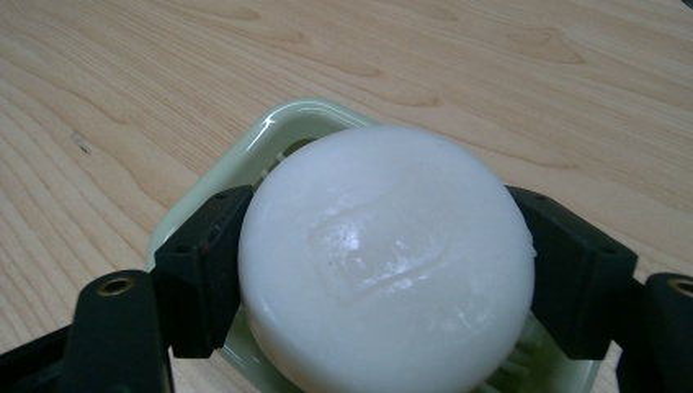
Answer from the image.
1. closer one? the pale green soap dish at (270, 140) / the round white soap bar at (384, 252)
round white soap bar
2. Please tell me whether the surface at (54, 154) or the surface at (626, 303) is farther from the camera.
surface at (54, 154)
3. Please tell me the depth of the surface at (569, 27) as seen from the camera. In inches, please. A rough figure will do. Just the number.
7
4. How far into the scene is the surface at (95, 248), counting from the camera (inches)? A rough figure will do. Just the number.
6
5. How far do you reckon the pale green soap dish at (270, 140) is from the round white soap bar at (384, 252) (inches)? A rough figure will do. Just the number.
3
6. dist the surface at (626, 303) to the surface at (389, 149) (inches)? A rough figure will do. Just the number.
2
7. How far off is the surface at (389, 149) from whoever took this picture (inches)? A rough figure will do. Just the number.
3
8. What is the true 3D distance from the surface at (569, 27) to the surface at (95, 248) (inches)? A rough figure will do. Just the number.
10
